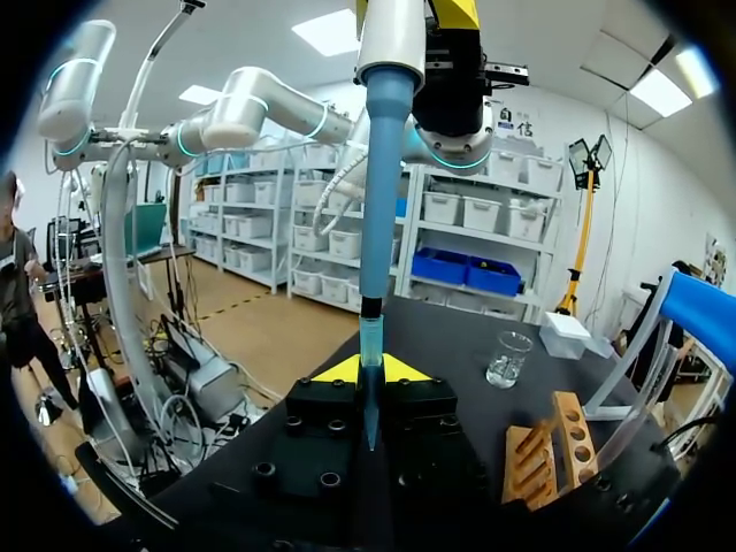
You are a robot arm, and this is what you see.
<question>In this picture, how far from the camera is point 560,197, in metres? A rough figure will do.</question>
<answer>1.35</answer>
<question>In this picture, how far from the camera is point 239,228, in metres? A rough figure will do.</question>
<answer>2.66</answer>
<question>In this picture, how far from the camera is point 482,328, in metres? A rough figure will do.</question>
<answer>0.56</answer>
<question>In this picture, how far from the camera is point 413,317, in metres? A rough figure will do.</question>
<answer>0.60</answer>
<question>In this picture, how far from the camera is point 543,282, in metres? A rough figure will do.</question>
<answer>1.87</answer>
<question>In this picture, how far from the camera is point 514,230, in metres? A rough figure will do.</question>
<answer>1.55</answer>
